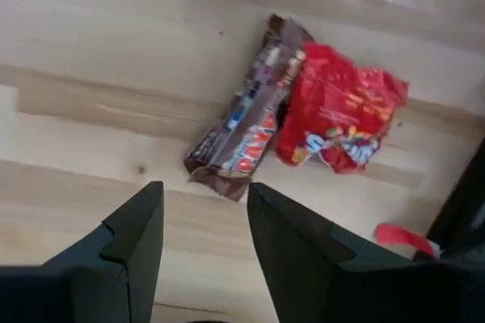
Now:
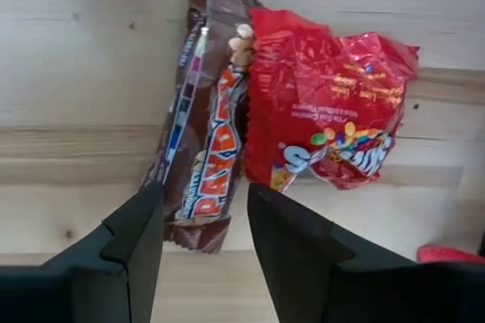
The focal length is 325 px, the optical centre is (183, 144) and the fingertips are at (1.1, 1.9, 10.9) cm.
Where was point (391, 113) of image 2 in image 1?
[381, 125]
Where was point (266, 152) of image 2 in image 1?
[295, 135]
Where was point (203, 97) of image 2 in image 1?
[265, 92]
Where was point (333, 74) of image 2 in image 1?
[349, 92]
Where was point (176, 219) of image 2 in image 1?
[222, 167]
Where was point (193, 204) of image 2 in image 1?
[236, 160]
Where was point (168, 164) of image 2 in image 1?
[230, 130]
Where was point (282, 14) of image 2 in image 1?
[325, 48]
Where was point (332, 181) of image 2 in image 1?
[332, 165]
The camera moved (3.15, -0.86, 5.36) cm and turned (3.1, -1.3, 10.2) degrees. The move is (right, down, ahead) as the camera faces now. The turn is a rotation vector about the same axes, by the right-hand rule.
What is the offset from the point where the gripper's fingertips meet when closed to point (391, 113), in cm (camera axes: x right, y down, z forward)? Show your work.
Match in image 1: (381, 125)
Lens distortion: small
Without the rotation = (381, 125) rotated by (-3.1, 1.3, -10.2) degrees = (385, 107)
Shift in x = 385 - 391 = -6 px, too small to triangulate
Estimated depth: about 11.2 cm
Right of the camera = (x - centre x) * depth / focal length = (391 - 183) * 11.2 / 325 = 7.2 cm
Down from the camera = (y - centre y) * depth / focal length = (113 - 144) * 11.2 / 325 = -1.1 cm
Offset = (right, down, depth) - fingertips = (7.2, -1.1, 11.2) - (1.1, 1.9, 10.9) = (6.1, -3.0, 0.3) cm
Between the fingers? no
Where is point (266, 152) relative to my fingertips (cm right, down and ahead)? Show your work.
Match in image 1: (295, 135)
Lens distortion: small
Without the rotation = (295, 135) rotated by (-3.1, 1.3, -10.2) degrees = (301, 132)
Shift in x = 301 - 266 = 35 px
Pixels from centre = 301 - 183 = 118 px
Depth = (focal length * move right - pixels from centre * move ahead) / shift = (325 * 3.15 - 118 * 5.36) / 35 = (1023.75 - 632.48) / 35 = 391.27 / 35 = 11.2 cm
Right of the camera = (x - centre x) * depth / focal length = (266 - 183) * 11.2 / 325 = 2.9 cm
Down from the camera = (y - centre y) * depth / focal length = (152 - 144) * 11.2 / 325 = 0.3 cm
Offset = (right, down, depth) - fingertips = (2.9, 0.3, 11.2) - (1.1, 1.9, 10.9) = (1.8, -1.6, 0.3) cm
Between the fingers? maybe
